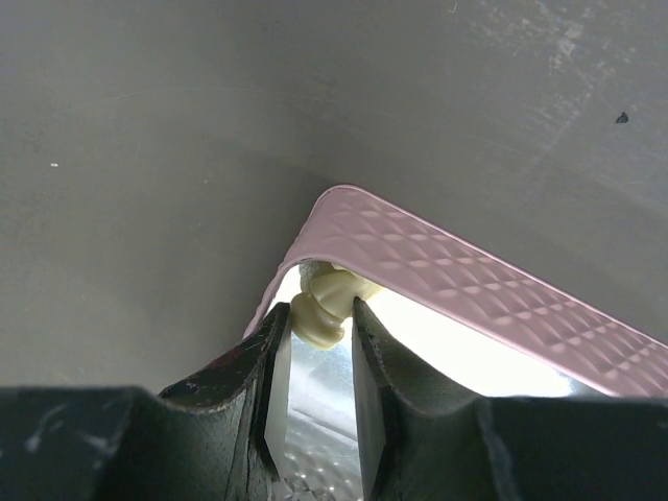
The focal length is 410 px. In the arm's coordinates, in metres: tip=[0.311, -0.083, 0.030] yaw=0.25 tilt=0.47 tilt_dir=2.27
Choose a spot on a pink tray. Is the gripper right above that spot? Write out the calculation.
Pink tray: pixel (353, 230)
Going straight down, the gripper lands at: (323, 309)
Error right in the image ≈ 0.012 m
Error up in the image ≈ 0.038 m
Image right, in the arm's axes = (cos(yaw), sin(yaw)) = (cos(0.25), sin(0.25)) = (0.969, 0.247)
Image up, in the arm's axes = (-sin(yaw), cos(yaw)) = (-0.247, 0.969)
Move = error right × image right + error up × image up = 0.012 × (0.969, 0.247) + 0.038 × (-0.247, 0.969) = (0.002, 0.040) m
Goal = tip + move = (0.311, -0.083) + (0.002, 0.040) = (0.313, -0.043) m
Length of the move = √(0.002² + 0.040²) = 0.040 m
Lined up (within 0.02 m)? 0.040 ≥ 0.02, so no
